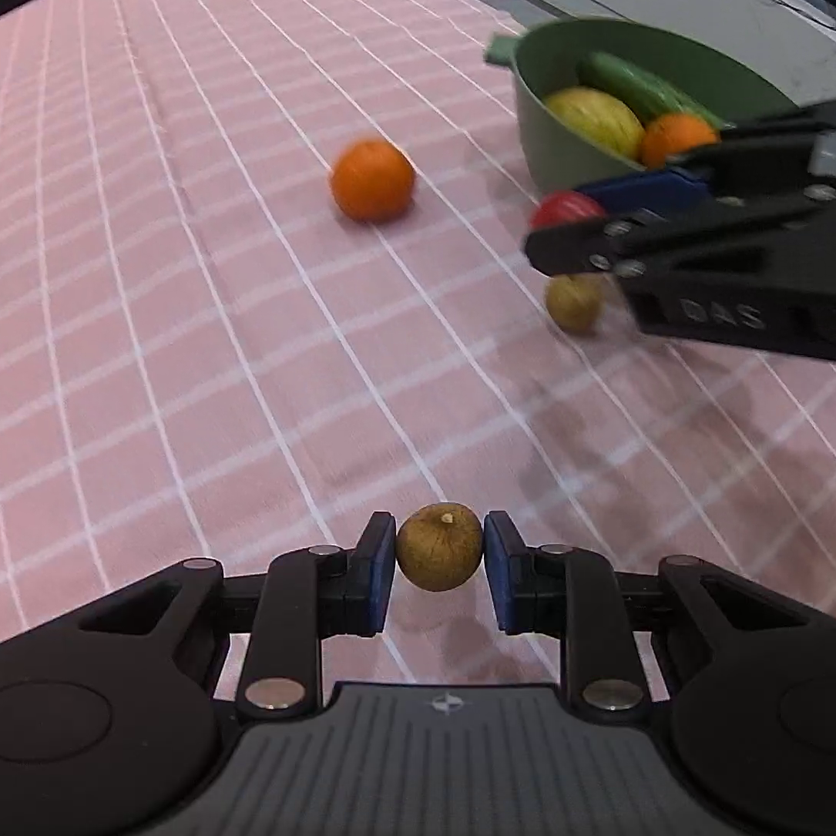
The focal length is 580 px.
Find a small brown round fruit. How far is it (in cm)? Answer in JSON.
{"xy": [440, 548], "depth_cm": 13.6}
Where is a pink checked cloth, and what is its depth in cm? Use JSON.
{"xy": [135, 261], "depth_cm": 27.9}
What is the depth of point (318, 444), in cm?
23.4
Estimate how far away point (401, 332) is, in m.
0.27
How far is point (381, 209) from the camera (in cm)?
29.0
